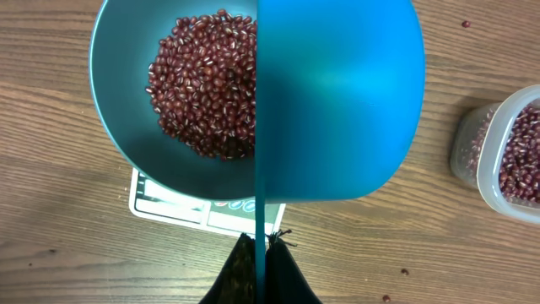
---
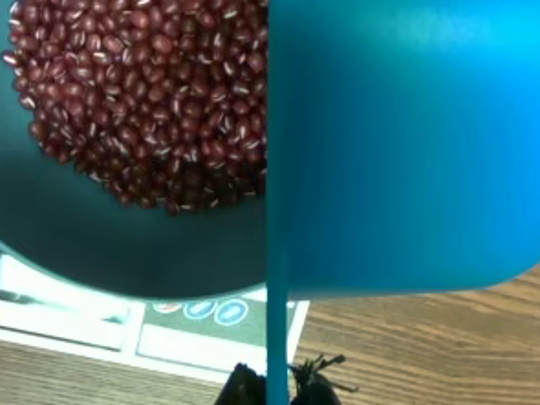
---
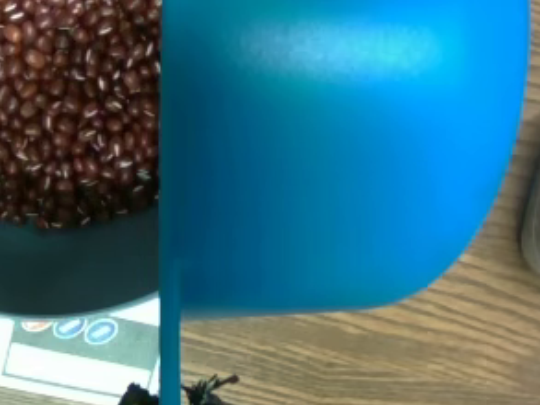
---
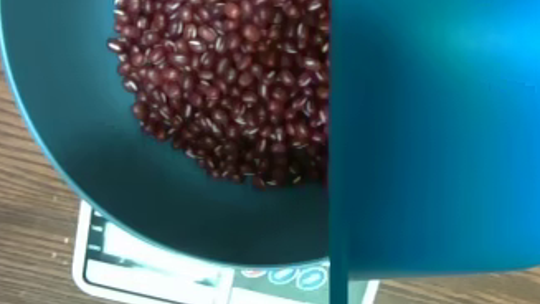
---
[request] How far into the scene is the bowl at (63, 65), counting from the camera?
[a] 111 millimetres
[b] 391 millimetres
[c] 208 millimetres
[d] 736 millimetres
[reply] c
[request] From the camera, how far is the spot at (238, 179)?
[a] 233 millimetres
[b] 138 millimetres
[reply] a
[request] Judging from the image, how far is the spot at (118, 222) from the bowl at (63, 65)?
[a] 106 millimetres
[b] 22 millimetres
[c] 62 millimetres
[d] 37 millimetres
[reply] c
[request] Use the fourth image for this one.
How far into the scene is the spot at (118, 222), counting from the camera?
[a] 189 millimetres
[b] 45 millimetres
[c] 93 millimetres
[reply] a
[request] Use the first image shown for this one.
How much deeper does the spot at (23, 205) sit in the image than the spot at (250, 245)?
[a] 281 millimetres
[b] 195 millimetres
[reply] b
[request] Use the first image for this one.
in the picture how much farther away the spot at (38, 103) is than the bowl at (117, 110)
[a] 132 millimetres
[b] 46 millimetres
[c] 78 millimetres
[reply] c
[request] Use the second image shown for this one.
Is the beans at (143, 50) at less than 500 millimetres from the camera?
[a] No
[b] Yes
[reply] b
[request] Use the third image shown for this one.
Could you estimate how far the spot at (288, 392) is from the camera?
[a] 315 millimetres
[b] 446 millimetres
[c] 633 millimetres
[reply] a
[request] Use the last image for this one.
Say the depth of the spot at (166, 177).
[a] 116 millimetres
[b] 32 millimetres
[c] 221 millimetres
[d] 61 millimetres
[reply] c
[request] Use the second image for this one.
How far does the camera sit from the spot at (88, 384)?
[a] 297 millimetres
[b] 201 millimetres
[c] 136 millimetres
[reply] a
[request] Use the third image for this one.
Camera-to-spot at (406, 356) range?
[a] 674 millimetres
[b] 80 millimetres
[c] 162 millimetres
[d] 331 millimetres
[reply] d
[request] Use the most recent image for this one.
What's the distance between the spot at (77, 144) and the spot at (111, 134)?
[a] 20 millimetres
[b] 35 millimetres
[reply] a
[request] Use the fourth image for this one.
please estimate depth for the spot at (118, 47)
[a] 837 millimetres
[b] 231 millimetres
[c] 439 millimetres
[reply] b
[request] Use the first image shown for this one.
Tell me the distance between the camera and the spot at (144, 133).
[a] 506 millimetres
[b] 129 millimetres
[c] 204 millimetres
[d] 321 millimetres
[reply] c
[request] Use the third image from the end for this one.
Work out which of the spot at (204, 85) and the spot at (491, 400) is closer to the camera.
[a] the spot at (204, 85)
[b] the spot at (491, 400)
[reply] a
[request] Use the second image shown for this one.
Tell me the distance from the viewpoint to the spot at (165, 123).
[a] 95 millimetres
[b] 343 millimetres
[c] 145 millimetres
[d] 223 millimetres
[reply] d
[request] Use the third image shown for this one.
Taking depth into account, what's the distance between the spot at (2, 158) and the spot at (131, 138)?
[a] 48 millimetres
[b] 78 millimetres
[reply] a
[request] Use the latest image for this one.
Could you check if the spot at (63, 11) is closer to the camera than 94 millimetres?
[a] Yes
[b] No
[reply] b
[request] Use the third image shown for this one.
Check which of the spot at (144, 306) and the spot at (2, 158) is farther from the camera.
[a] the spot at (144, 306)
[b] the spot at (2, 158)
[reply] a
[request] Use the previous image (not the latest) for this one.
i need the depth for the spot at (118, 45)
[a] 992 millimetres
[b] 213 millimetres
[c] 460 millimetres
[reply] b
